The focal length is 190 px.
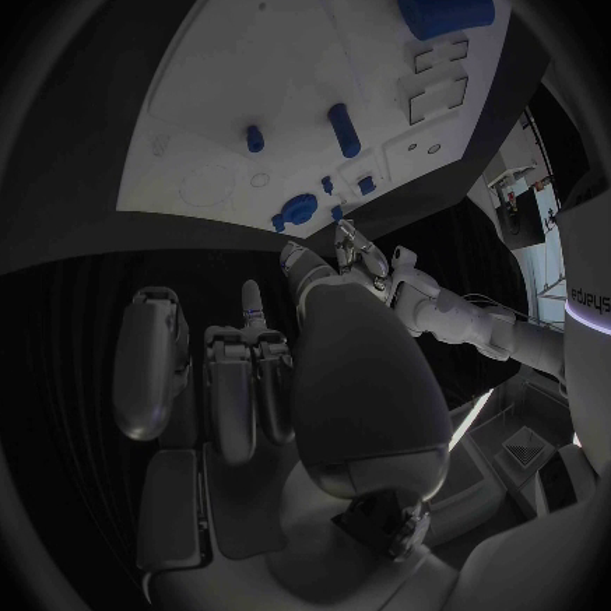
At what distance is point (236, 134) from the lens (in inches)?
4.71

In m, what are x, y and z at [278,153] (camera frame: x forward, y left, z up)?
(0.157, 0.025, 0.118)

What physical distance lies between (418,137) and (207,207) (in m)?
0.288

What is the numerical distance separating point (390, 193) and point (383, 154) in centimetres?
16.9

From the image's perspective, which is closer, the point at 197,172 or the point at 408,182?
the point at 197,172

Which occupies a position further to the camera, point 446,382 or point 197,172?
point 446,382

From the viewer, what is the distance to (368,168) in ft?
0.794

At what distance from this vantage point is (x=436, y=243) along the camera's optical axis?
107.1cm

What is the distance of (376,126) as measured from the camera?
170mm

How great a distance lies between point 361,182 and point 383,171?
42 mm

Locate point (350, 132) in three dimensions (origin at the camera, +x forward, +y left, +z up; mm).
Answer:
(123, -37, 111)

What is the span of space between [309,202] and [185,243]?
0.695ft

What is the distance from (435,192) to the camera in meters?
0.408

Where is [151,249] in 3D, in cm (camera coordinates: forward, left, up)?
(22.9, 24.1, 7.2)

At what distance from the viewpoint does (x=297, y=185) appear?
0.243 m

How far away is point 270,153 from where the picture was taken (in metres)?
0.153

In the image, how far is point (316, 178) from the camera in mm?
243

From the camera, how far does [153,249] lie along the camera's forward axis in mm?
231

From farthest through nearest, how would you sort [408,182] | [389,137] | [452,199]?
[452,199], [408,182], [389,137]

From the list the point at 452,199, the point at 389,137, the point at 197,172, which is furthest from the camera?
the point at 452,199

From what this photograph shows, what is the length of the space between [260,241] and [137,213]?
10.21 inches

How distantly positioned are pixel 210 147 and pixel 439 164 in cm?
37.6
